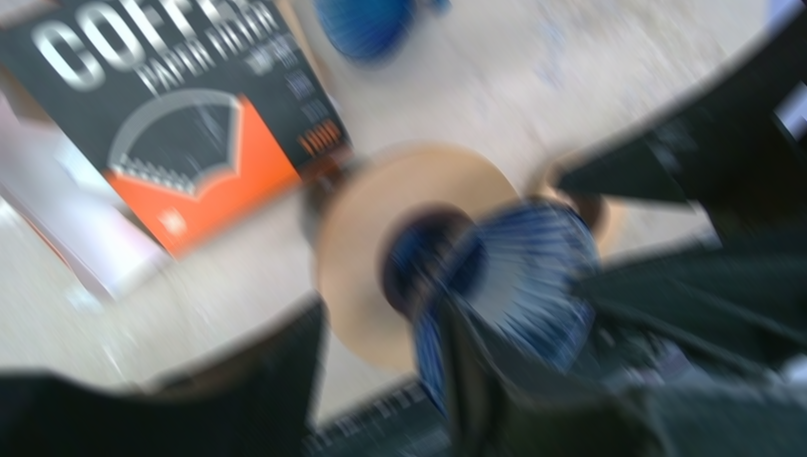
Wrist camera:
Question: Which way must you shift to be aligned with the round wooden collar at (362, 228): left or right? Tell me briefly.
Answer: The answer is left.

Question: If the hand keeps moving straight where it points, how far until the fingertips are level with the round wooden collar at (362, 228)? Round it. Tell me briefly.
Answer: 5 cm more.

